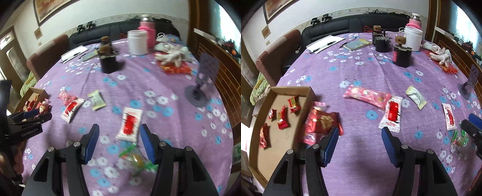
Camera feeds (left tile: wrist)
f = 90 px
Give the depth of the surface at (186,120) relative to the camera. ~6.5 inches
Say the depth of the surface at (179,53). ~9.9 inches
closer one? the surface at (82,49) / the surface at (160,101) the surface at (160,101)
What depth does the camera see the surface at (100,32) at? ~43.6 inches
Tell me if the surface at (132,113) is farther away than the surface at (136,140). yes
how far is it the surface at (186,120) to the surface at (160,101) ~3.1 inches
